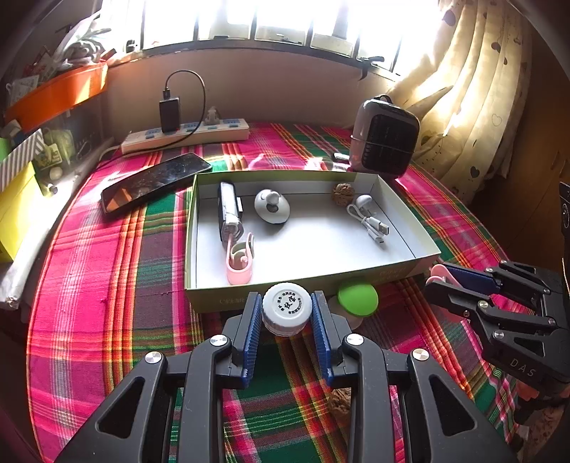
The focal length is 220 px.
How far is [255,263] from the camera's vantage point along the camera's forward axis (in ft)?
0.63

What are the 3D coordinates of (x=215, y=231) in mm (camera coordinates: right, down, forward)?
(-68, -11, 209)

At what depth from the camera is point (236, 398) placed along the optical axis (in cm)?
11.6

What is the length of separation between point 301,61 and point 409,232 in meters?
0.48

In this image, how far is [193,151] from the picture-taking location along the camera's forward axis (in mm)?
336

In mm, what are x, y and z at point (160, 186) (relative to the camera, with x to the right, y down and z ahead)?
(-155, -69, 236)

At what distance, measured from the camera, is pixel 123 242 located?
18.5cm

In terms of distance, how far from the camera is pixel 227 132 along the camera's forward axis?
36.2cm

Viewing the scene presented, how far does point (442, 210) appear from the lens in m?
0.33

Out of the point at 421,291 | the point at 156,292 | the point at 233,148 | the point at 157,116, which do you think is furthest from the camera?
the point at 157,116

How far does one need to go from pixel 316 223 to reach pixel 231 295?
13.5cm

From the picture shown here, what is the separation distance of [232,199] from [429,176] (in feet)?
1.59

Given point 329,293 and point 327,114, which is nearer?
point 329,293

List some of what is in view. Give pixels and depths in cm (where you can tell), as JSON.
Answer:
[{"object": "white cable", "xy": [371, 223]}, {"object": "round grey stand", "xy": [273, 207], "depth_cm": 21.9}, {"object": "walnut", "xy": [342, 192], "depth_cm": 25.0}, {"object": "open box", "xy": [399, 228], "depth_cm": 24.9}, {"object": "small white bottle", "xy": [287, 306], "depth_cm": 11.0}, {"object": "plaid cloth", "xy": [107, 285], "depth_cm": 15.0}]

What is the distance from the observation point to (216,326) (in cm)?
14.9

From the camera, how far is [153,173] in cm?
25.6

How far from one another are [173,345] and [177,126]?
1.243 feet

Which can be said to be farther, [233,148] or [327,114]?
[327,114]
